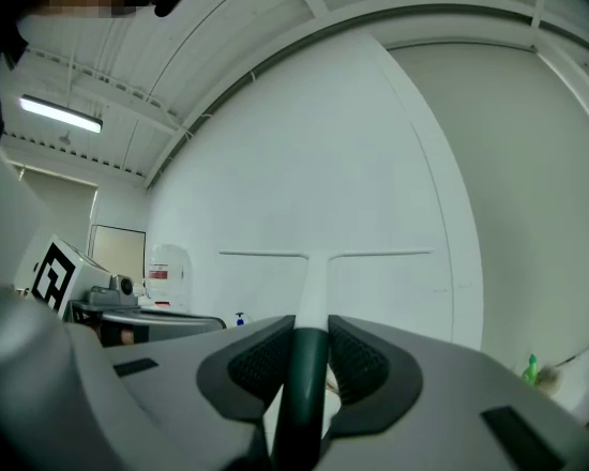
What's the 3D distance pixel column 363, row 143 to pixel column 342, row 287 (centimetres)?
53.2
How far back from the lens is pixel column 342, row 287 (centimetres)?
50.1
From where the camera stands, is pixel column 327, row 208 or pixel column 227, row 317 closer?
pixel column 327, row 208
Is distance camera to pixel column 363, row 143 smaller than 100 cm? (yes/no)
yes
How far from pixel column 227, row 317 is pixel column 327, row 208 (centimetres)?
75.4
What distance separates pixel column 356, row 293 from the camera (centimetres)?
47.2
